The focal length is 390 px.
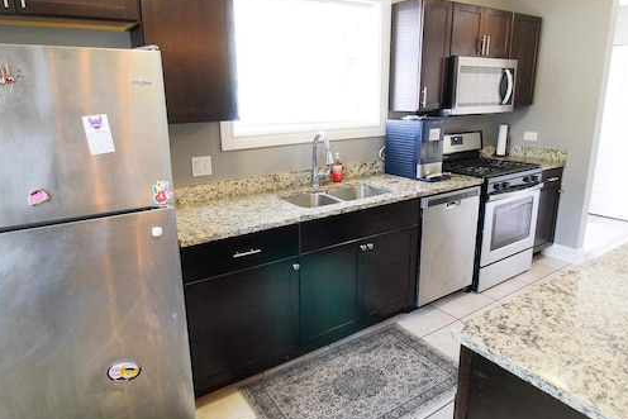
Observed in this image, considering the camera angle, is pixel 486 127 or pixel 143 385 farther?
pixel 486 127

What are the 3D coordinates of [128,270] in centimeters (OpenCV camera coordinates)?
(-71, 23, 148)

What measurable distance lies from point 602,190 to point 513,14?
2.90m

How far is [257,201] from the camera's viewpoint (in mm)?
2390

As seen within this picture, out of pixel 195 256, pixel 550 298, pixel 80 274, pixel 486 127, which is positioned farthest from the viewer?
pixel 486 127

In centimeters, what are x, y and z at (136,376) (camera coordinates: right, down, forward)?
(-72, 67, 157)

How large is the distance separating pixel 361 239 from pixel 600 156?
169 inches

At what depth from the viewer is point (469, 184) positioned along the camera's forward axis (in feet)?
9.42

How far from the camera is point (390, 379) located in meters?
2.22

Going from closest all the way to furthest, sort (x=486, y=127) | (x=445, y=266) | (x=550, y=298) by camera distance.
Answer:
(x=550, y=298), (x=445, y=266), (x=486, y=127)

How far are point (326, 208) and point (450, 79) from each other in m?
1.67

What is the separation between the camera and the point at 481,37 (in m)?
3.22

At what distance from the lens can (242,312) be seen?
201 cm

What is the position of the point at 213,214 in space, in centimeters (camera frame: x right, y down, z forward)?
(-55, 3, 212)

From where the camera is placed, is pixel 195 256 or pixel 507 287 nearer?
pixel 195 256

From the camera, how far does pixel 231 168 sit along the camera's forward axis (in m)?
2.50

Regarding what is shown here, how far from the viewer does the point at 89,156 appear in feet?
4.33

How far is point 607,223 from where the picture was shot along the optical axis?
4.87m

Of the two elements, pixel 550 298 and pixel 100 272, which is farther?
pixel 100 272

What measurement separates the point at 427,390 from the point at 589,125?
9.11 ft

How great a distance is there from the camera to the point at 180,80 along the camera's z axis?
1909mm

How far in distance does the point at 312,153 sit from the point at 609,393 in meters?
2.23

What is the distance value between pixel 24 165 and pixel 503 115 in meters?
4.10
